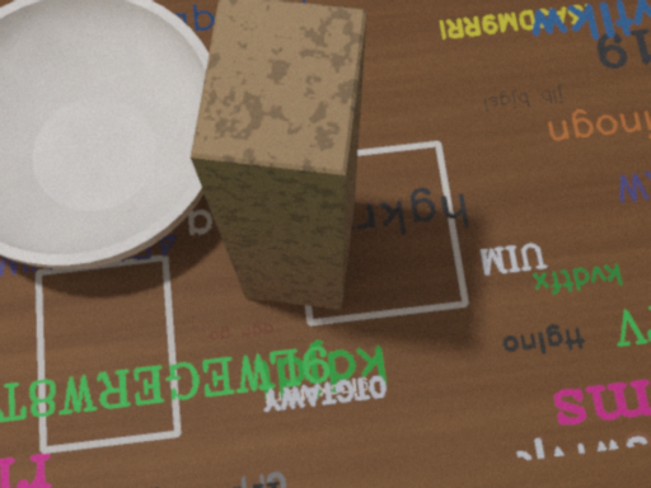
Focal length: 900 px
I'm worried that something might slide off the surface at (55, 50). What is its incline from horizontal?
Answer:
43 deg
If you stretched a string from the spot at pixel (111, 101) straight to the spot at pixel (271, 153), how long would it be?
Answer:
159 mm
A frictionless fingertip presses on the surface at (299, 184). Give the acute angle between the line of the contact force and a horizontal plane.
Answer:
0 deg
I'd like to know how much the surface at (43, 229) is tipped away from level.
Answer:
34 deg
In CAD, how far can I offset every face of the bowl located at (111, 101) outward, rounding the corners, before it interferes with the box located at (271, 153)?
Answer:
12 mm
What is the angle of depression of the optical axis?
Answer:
73 deg
